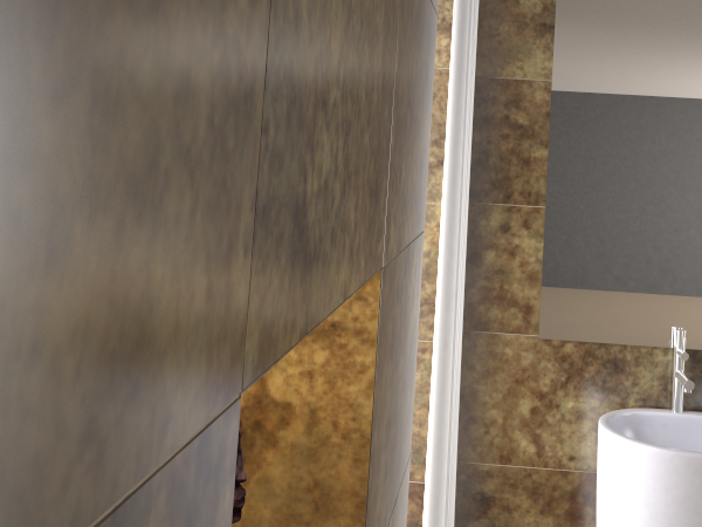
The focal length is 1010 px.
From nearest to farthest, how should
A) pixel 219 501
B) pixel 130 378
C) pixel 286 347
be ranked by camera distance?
pixel 130 378 < pixel 219 501 < pixel 286 347

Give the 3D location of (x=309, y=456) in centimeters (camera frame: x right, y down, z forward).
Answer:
(-4, 20, 113)

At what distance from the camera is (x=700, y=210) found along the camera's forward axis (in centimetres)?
276

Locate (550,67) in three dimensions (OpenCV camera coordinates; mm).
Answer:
(563, -548, 2786)

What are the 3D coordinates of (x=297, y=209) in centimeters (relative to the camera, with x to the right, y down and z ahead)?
(-3, -3, 62)

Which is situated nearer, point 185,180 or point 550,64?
point 185,180

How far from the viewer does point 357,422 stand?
3.67 ft

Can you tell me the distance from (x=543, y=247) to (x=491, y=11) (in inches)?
26.9

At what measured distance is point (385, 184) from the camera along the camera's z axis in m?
1.07

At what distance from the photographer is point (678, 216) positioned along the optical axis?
9.08 ft

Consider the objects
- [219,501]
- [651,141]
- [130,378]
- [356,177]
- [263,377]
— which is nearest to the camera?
[130,378]

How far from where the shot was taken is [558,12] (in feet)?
9.05

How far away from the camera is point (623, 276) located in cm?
281

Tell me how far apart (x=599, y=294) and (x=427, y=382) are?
543 mm

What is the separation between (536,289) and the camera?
9.36ft

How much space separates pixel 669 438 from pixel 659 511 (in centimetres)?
37

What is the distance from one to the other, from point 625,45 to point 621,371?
2.98 ft

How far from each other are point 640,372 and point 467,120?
1239 mm

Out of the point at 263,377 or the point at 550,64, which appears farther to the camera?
the point at 550,64

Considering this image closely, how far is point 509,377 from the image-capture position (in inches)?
114

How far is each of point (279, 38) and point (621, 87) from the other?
7.86 feet

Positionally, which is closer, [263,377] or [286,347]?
[286,347]

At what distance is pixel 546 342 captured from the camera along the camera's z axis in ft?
9.40
